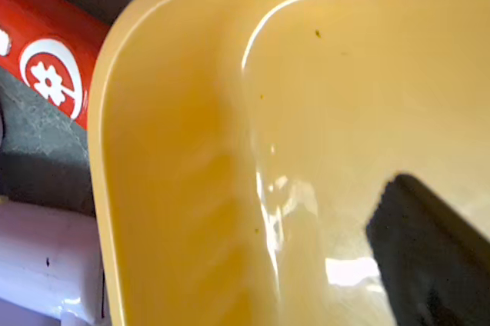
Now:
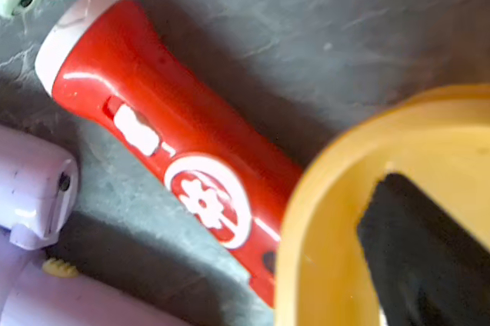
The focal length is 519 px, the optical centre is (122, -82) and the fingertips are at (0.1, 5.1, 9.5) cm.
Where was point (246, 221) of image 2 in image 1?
[75, 94]
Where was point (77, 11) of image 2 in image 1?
out of view
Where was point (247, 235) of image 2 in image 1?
[81, 100]
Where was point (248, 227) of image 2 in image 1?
[78, 99]
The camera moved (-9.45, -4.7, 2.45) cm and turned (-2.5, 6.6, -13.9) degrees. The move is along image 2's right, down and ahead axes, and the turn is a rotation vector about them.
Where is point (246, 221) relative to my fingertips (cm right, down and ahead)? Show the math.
Match in image 1: (75, 94)
Lens distortion: small
With the camera's turn undone = (75, 94) rotated by (2.5, -6.6, 13.9) degrees = (-23, 49)
Parallax in x = -23 - 246 = -269 px
Pixels from centre = -23 - 122 = -145 px
Depth = (focal length * move right - pixels from centre * move ahead) / parallax = (519 * (-9.45) - (-145) * 2.45) / (-269) = (-4904.55 - (-355.25)) / (-269) = -4549.3 / (-269) = 16.9 cm
Right of the camera: about 4.0 cm
Down from the camera: about 9.2 cm
From the fingertips = (right, down, depth) - fingertips = (4.0, 9.2, 16.9) - (0.1, 5.1, 9.5) = (3.9, 4.1, 7.4) cm
Between the fingers? no
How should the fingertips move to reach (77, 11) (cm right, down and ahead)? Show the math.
Match in image 1: out of view, so can't triangulate
Estimated depth: about 19.3 cm
Right of the camera: about -1.7 cm
Down from the camera: about 3.2 cm
From the fingertips = (right, down, depth) - fingertips = (-1.7, 3.2, 19.3) - (0.1, 5.1, 9.5) = (-1.8, -1.9, 9.8) cm
Between the fingers? no
